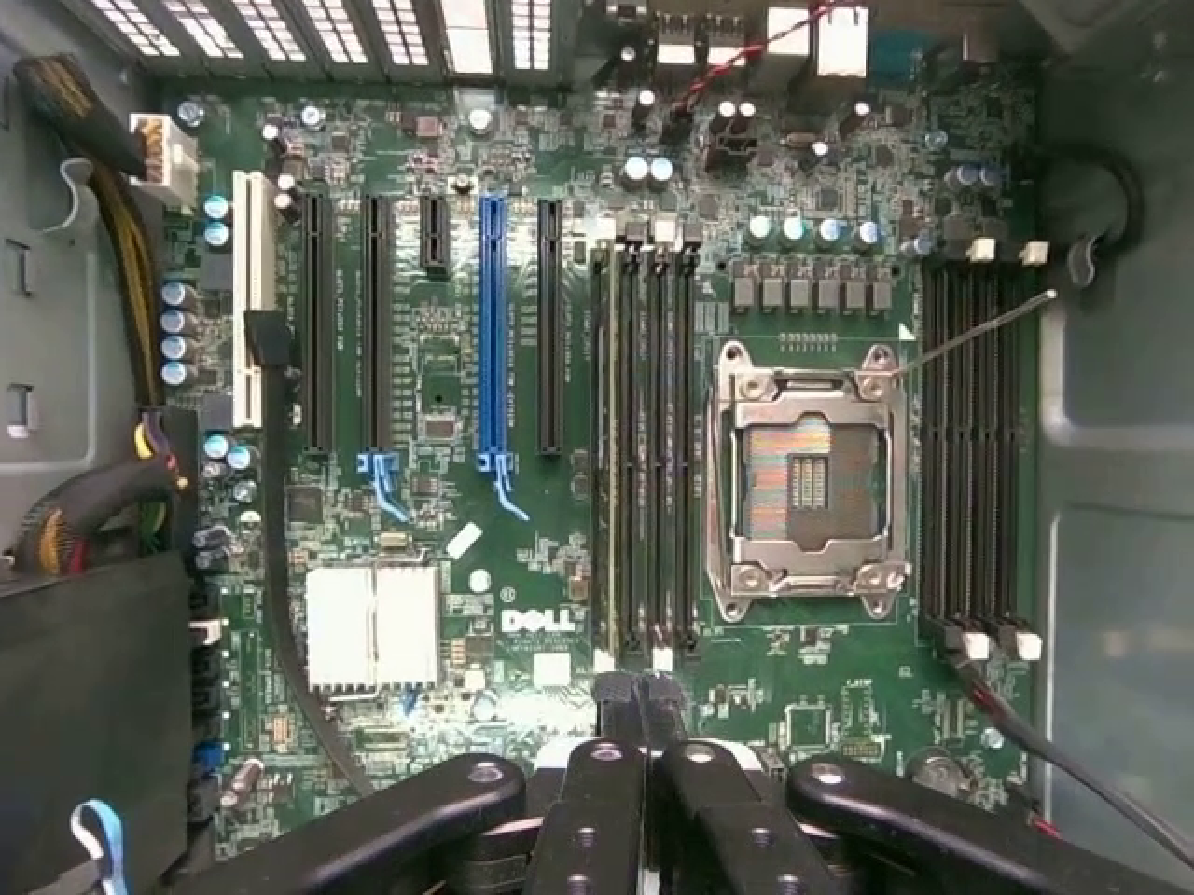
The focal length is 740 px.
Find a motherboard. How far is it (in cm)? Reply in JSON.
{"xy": [610, 429], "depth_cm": 26.5}
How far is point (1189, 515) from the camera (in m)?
0.218
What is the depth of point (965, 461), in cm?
27.4
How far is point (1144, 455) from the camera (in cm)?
23.5
